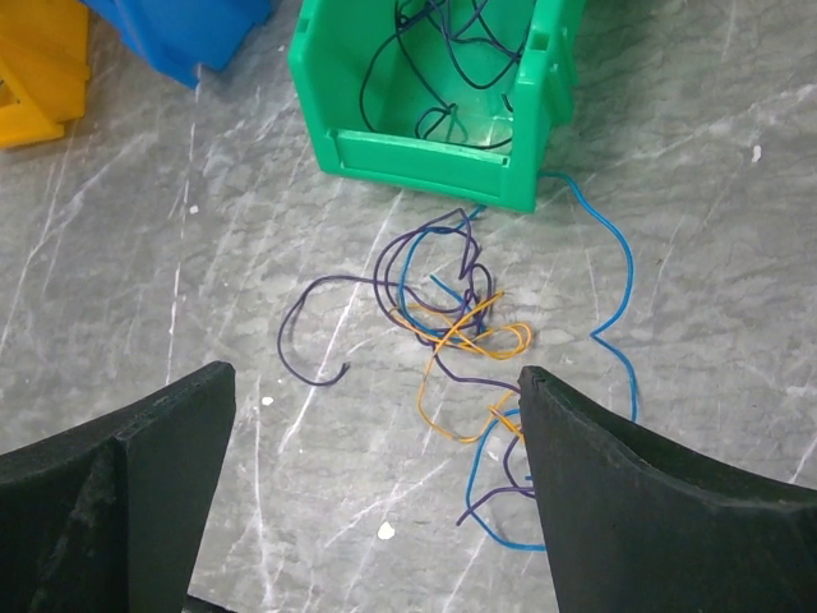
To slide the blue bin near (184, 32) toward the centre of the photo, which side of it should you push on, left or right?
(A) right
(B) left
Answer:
(B) left
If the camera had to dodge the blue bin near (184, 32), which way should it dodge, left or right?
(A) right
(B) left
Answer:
(A) right
